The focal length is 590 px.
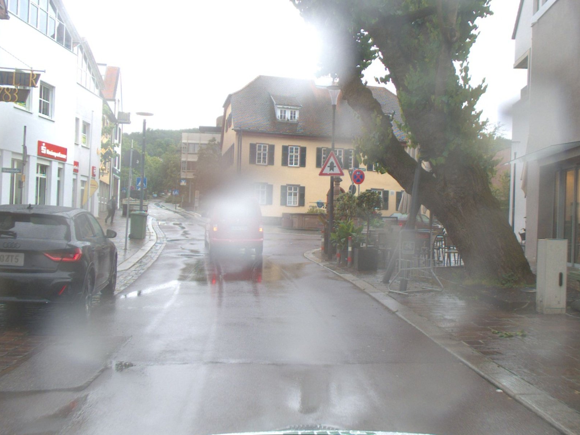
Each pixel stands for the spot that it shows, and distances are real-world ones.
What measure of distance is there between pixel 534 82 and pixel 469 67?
1015cm

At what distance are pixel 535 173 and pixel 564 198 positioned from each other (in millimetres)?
1570

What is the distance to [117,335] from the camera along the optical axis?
718 cm

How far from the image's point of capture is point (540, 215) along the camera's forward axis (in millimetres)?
17397

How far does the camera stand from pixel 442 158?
1040 centimetres

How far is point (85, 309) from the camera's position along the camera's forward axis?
7.44 m

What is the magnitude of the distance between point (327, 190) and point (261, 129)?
23.5 ft

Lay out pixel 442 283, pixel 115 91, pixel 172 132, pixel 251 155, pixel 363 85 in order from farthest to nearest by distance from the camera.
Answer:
pixel 115 91 → pixel 251 155 → pixel 172 132 → pixel 363 85 → pixel 442 283

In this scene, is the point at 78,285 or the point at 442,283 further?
the point at 442,283

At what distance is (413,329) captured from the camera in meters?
7.67

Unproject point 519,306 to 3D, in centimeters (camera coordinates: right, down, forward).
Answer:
(358, 133, 909)

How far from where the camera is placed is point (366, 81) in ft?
42.4

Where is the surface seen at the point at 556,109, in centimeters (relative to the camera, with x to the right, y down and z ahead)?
(749, -289, 1633)

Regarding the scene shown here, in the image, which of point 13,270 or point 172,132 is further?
point 172,132

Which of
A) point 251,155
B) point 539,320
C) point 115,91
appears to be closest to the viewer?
point 539,320

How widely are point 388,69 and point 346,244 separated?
6249mm

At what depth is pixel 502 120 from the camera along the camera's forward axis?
5645 cm

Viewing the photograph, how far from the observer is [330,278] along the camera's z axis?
13059 millimetres

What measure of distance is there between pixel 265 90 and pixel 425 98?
42554mm

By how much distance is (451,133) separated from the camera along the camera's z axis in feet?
33.6

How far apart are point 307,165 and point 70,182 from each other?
69.8 feet

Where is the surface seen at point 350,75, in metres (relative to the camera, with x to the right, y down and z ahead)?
(1.34, -2.98, 12.81)

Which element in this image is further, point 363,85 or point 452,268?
point 452,268
